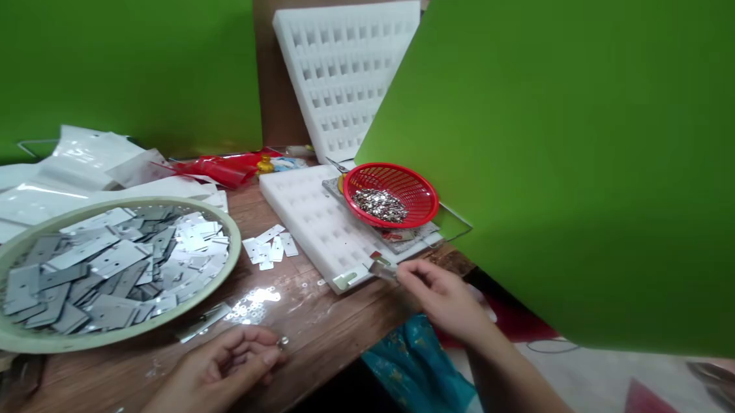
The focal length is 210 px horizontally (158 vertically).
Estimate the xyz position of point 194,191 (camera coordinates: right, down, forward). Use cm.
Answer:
(-32.1, -3.8, 34.5)

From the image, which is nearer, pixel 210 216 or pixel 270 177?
pixel 210 216

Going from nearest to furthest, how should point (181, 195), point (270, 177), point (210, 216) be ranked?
1. point (210, 216)
2. point (181, 195)
3. point (270, 177)

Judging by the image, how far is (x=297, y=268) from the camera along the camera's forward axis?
34.6 centimetres

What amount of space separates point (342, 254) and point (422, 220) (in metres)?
0.148

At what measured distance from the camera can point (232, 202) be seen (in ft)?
1.329

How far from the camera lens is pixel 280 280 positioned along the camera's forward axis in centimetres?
32.0

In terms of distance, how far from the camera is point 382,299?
0.357 meters

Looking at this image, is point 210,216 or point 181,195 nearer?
point 210,216

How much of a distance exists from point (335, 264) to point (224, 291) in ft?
0.583

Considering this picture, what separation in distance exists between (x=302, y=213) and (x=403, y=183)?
0.214m

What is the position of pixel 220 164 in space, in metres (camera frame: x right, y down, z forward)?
(-0.308, -0.117, 0.397)

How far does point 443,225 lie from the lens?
1.378ft

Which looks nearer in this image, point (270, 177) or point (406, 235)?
point (406, 235)

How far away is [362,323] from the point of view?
31.1cm

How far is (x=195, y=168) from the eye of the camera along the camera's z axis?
0.392m

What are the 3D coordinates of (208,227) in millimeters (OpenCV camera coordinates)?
(-238, 41, 277)

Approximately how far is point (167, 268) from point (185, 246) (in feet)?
0.129

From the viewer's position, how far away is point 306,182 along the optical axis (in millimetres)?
440

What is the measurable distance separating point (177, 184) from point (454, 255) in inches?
23.62

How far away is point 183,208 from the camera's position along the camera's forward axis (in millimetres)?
291

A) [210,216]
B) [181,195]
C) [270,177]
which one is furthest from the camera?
[270,177]

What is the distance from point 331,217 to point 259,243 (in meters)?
0.147
